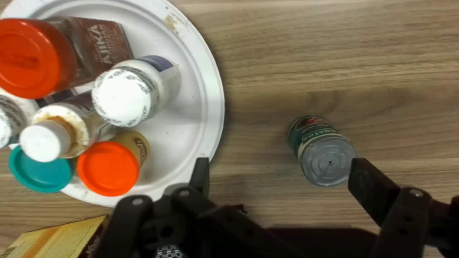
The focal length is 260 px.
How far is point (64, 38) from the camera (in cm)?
15.2
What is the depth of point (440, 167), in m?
0.28
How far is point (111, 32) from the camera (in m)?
0.21
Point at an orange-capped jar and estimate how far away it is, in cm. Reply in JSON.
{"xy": [59, 50], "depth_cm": 14.6}
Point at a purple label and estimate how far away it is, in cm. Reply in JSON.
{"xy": [158, 62], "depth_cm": 21.2}
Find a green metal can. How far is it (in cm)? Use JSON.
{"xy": [324, 151], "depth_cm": 20.5}
